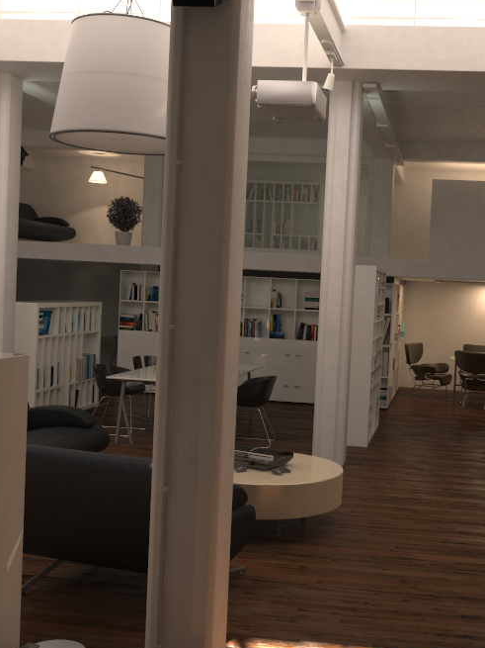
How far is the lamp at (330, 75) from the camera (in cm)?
1011.1
